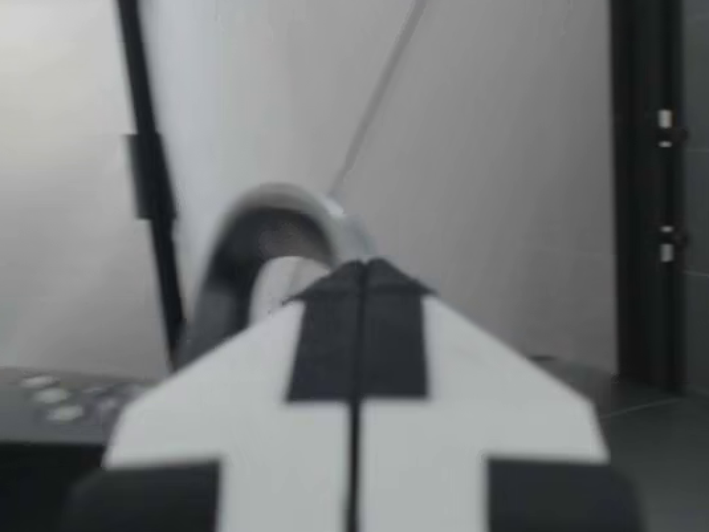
<question>What's the depth to pixel <335, 228>? (in inches) Roughly is fine. Answer in a sentence.</question>
<answer>I'd say 9 inches.</answer>
<question>Tell me how far into the scene pixel <240, 232> sits, measured from the camera. (in inches) Roughly is fine. Tell me briefly.</question>
<answer>Looks like 11 inches.</answer>
<question>I want the one farther from the camera, pixel <183, 93> or pixel <280, 198>. Answer in a sentence.</question>
<answer>That's pixel <183, 93>.</answer>
<question>Please give distance of pixel <233, 181> from pixel <335, 228>. (in inches) Roughly is fine. Tell me briefly.</question>
<answer>Around 19 inches.</answer>
<question>Which is farther from the spot the photo was taken from, pixel <233, 181> or pixel <342, 223>? Answer in a sentence.</question>
<answer>Pixel <233, 181> is the more distant one.</answer>
